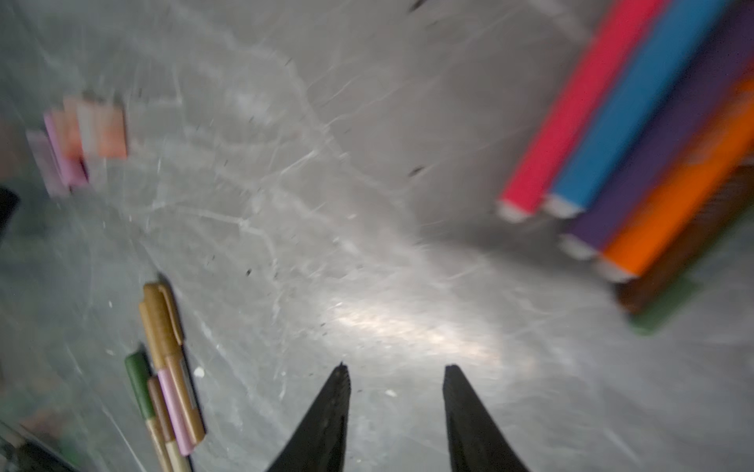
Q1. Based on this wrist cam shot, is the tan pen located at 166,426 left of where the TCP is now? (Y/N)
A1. Y

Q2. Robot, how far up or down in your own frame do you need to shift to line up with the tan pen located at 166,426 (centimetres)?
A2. 16.8 cm down

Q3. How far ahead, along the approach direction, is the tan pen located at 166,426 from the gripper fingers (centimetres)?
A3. 7.7 cm

